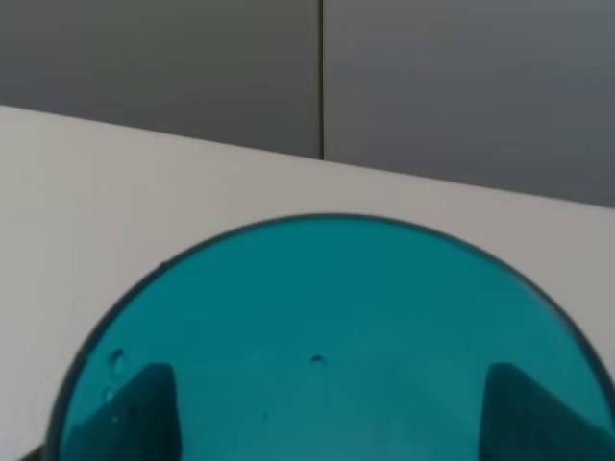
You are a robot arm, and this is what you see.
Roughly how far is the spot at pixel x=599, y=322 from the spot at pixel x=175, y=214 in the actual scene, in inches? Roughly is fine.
My estimate is 7 inches.
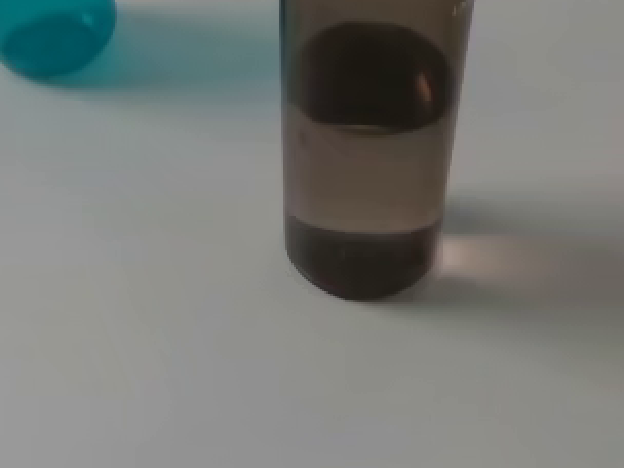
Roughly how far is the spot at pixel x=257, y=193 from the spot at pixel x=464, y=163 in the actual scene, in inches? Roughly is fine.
My estimate is 4 inches.
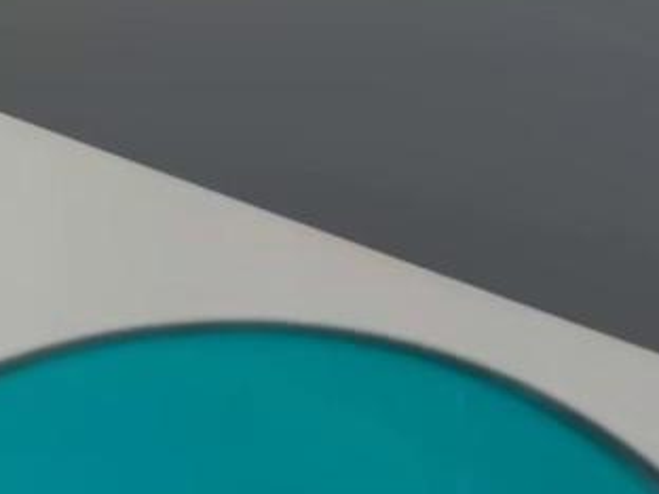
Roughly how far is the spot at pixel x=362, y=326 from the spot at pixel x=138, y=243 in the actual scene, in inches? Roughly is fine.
My estimate is 2 inches.
